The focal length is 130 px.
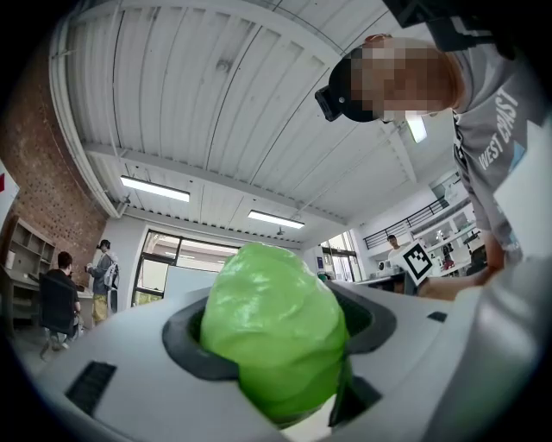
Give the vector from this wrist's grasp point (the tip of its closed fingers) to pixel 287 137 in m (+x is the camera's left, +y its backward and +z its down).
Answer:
(-0.109, -1.393, -1.121)

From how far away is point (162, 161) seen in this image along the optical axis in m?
1.439

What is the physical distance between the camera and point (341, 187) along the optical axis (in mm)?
2335

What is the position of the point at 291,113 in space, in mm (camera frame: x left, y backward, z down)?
(-143, -1234, -1225)

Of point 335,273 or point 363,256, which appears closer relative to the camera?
point 335,273

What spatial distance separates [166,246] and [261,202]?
2885 millimetres

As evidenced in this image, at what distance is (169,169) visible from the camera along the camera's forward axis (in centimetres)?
146.2

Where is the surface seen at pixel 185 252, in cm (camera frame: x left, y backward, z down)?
(257.9, -308.0, 88.4)

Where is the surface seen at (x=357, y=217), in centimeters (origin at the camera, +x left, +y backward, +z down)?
(-209.8, -314.3, -6.8)

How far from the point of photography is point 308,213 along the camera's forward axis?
8.880ft

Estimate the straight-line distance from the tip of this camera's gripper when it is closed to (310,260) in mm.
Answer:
5083

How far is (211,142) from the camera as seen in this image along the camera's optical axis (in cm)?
144.6

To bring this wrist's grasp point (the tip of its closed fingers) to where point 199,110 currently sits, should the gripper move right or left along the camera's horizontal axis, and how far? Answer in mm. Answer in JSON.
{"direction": "left", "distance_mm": 905}

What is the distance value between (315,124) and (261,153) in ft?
2.609

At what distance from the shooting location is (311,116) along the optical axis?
126.6 centimetres

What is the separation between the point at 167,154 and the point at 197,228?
2.136m

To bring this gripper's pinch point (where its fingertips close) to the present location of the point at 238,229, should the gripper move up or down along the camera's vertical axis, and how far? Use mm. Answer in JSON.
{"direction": "down", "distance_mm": 196}

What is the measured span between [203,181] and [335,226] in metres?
3.439

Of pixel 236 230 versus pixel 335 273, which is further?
pixel 335 273

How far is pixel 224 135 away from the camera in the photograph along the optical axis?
4.582ft

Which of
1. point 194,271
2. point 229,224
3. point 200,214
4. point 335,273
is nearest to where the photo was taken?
point 194,271

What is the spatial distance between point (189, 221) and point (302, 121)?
3428 millimetres

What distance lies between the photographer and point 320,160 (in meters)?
1.814

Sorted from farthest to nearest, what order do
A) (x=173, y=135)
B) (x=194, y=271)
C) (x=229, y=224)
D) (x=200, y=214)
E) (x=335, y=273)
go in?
(x=335, y=273) > (x=229, y=224) > (x=200, y=214) > (x=194, y=271) > (x=173, y=135)

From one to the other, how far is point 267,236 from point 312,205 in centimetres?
200.3

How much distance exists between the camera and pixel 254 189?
2148mm

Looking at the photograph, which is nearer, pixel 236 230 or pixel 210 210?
pixel 210 210
